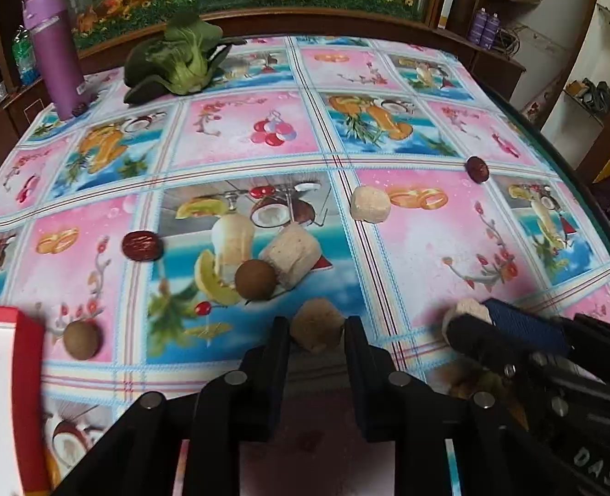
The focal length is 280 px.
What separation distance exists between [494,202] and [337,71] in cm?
27.3

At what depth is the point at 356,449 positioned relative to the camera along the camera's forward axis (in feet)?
0.35

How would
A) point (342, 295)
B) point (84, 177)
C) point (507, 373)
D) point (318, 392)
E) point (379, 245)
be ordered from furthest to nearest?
point (84, 177) > point (379, 245) > point (342, 295) > point (318, 392) > point (507, 373)

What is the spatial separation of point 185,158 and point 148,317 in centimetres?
13.5

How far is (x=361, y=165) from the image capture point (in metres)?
0.21

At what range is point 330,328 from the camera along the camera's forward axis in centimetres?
12.0

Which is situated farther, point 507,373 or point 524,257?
point 524,257

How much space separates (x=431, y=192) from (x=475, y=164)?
0.06 m

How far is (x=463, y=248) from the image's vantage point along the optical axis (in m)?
0.18

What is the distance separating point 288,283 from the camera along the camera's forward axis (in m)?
0.14

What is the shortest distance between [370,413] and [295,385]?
64 millimetres

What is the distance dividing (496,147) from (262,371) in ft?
1.14

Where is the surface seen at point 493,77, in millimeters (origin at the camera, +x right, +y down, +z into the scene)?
(963, -898, 1017)

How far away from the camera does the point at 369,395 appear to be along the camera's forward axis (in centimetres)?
7.2

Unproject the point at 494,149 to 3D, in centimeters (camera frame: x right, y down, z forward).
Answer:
(22.2, -11.8, 26.4)

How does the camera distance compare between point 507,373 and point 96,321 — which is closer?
point 507,373

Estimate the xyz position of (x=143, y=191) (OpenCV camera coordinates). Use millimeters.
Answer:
(-125, -44, 189)

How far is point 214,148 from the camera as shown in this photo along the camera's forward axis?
0.22m

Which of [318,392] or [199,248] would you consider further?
[199,248]

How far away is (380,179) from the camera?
8.19 inches

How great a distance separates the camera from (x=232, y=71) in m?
0.33

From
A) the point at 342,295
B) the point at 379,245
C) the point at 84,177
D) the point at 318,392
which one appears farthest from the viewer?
the point at 84,177

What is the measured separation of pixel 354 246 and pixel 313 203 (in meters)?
0.04
